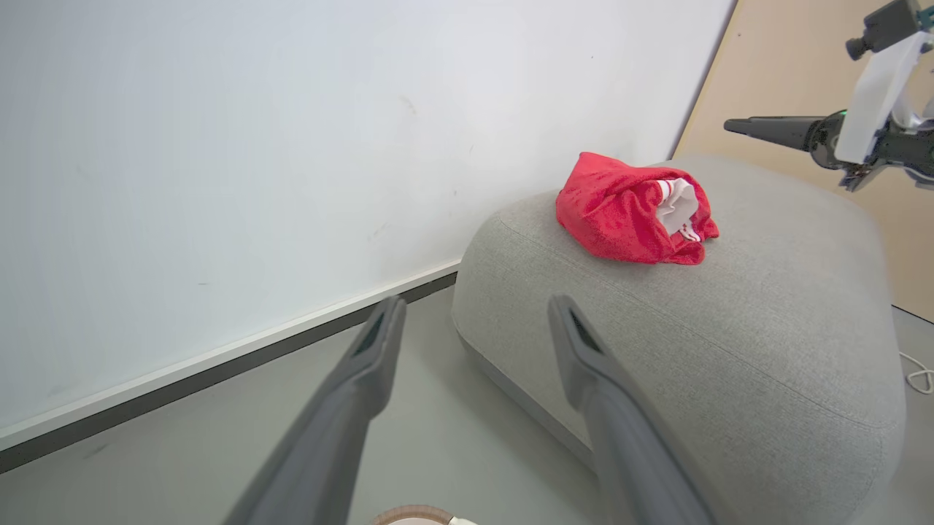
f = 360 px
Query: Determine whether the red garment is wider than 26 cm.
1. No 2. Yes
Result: 1
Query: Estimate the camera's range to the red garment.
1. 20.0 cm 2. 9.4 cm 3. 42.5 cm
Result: 3
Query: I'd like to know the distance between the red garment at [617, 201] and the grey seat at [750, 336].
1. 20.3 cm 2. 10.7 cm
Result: 1
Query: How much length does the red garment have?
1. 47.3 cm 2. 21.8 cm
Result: 2
